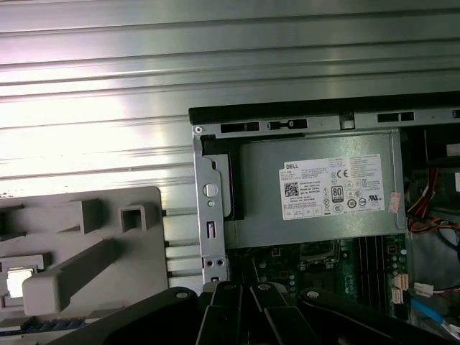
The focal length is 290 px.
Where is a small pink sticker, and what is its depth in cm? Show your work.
Location: (394, 205)
Endpoints: (393, 212), (396, 192)
Size in the image = sqrt((396 - 393)**2 + (212 - 192)**2) = 20 px
Real size ~ 1.5 cm
Depth = focal length * real size / size in the image = 290 * 1.5 / 20 = 21.8 cm
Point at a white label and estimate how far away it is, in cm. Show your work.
Location: (332, 185)
Endpoints: (280, 191), (381, 182)
Size in the image = sqrt((381 - 280)**2 + (191 - 182)**2) = 101 px
Real size ~ 7.7 cm
Depth = focal length * real size / size in the image = 290 * 7.7 / 101 = 22.1 cm
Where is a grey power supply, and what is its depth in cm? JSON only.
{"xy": [259, 208], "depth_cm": 20.9}
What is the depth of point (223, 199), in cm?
19.5
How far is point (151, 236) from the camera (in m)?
0.36
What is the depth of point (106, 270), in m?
0.36
